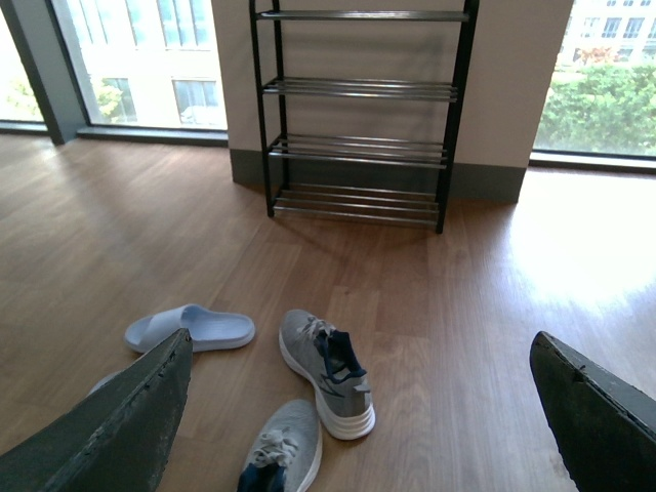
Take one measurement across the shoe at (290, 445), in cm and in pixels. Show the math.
True size ≈ 9.5 cm
Edges: (253, 445), (321, 445)
Apparent size = 321 - 253 = 68 px
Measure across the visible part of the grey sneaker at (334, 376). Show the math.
True size ≈ 23.4 cm
Edges: (294, 309), (368, 432)
Apparent size = √((368 - 294)² + (432 - 309)²) = 144 px
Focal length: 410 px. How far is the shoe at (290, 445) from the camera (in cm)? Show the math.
Distance from the camera = focal length × true size / apparent size = 410 × 9.5 / 68 = 57.3 cm
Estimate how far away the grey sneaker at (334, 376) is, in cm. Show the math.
Distance from the camera = focal length × true size / apparent size = 410 × 23.4 / 144 = 66.6 cm
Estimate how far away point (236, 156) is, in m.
1.409
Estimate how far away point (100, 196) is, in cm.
132.7
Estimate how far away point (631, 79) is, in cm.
150.0
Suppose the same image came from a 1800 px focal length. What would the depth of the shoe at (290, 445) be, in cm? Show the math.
Distance from the camera = focal length × true size / apparent size = 1800 × 9.5 / 68 = 251.5 cm
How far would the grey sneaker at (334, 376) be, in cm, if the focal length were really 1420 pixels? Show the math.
Distance from the camera = focal length × true size / apparent size = 1420 × 23.4 / 144 = 230.8 cm
